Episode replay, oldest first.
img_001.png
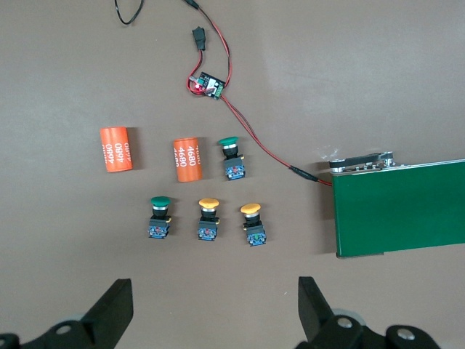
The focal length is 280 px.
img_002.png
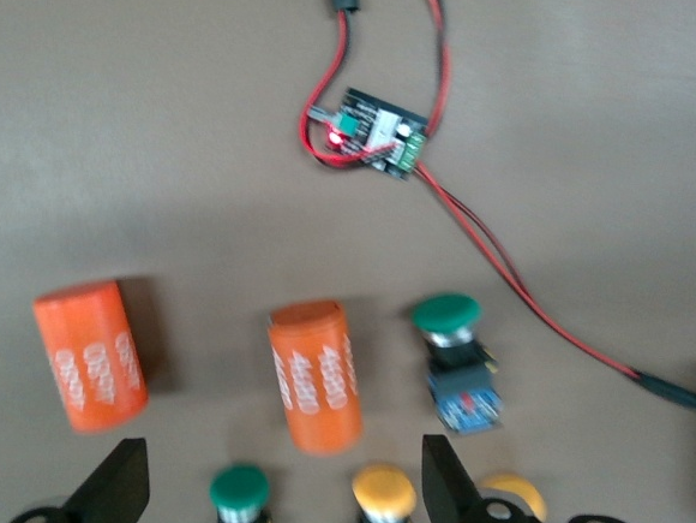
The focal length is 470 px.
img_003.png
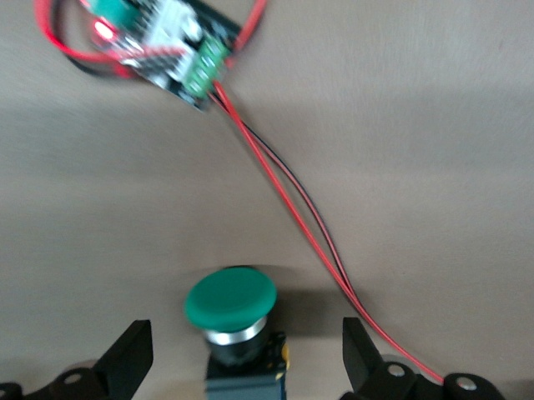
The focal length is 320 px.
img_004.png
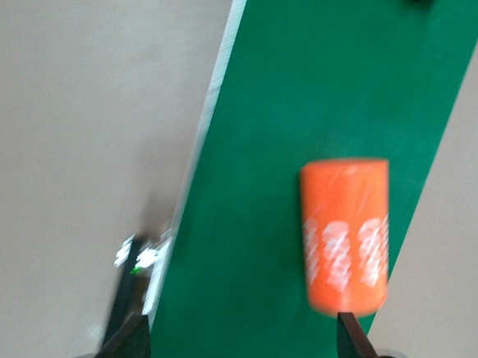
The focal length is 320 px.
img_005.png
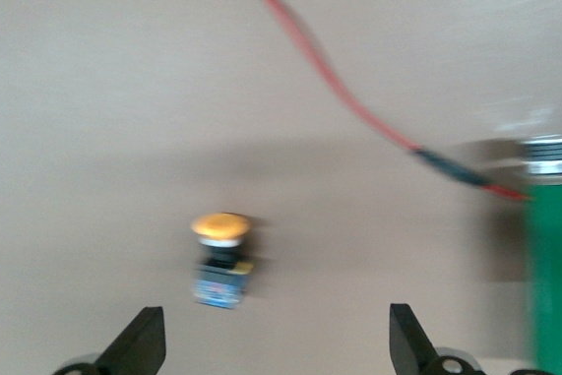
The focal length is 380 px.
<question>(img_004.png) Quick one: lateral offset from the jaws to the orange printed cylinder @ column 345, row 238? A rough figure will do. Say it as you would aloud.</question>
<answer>Right by five centimetres.</answer>
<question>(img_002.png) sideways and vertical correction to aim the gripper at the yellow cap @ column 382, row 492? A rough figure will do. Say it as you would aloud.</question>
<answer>Right by five centimetres; down by nine centimetres.</answer>
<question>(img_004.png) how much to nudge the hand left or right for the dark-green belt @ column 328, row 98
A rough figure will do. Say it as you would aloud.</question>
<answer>Right by five centimetres.</answer>
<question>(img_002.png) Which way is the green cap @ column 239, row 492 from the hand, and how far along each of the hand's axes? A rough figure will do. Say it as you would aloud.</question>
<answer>Left by four centimetres; down by nine centimetres; forward by thirteen centimetres.</answer>
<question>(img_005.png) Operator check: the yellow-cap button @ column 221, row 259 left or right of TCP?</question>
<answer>Left.</answer>
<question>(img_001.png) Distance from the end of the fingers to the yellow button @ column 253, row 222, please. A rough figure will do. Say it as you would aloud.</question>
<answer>Thirty-eight centimetres.</answer>
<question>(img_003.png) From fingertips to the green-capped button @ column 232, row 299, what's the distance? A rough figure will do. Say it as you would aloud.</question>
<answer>Four centimetres.</answer>
